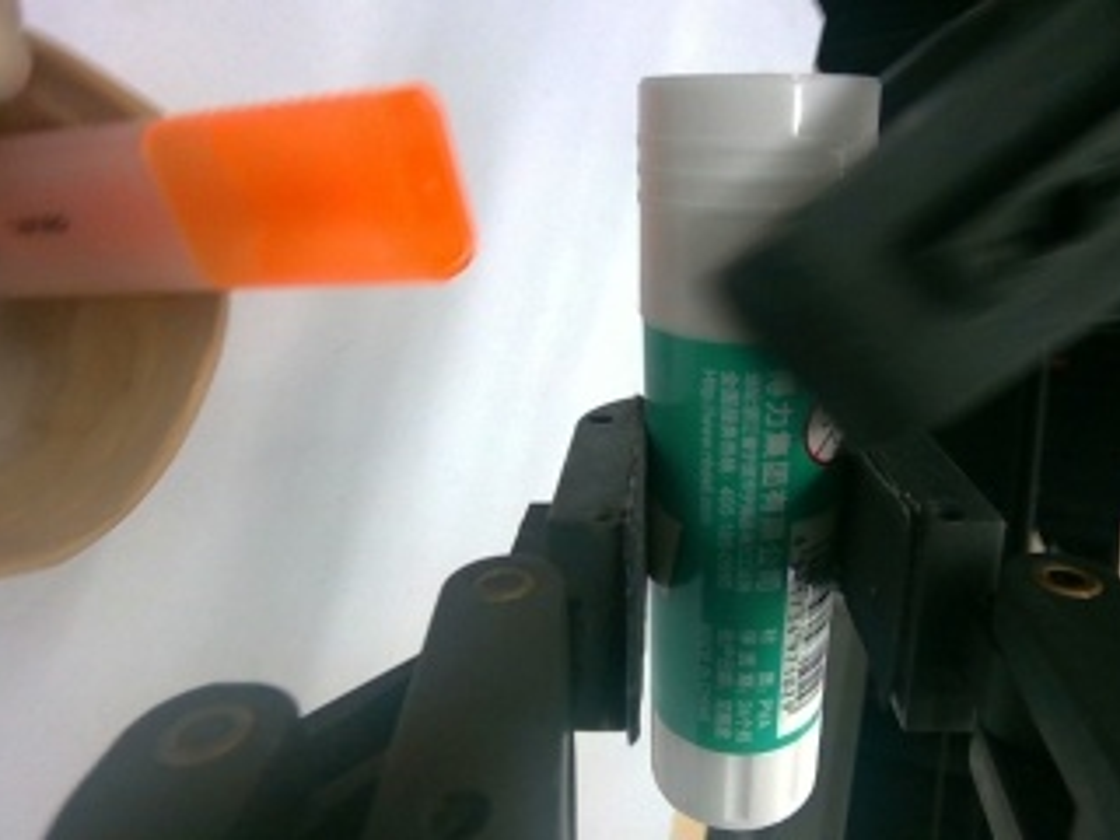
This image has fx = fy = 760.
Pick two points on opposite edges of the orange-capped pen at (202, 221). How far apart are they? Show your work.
True span ~ 2.4 cm
Edges: (197, 112), (205, 287)
Apparent span = sqrt((205 - 197)**2 + (287 - 112)**2) = 175 px
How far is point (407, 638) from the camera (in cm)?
25.5
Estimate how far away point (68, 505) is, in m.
0.117
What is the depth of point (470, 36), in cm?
26.8
